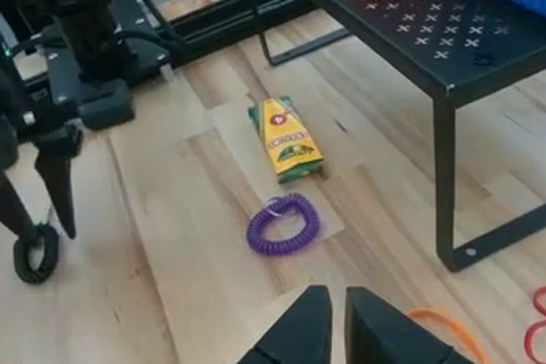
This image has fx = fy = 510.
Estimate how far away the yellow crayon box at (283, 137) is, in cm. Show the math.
Physical span ≈ 3.9 cm
Edge pixels: (263, 146), (308, 128)
Apparent span = sqrt((308 - 263)^2 + (146 - 128)^2) = 48 px
Distance = focal length * physical span / apparent span = 510 * 3.9 / 48 = 41.4 cm
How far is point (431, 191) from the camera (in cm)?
35.7
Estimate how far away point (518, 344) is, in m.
0.271
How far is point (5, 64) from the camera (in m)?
0.313
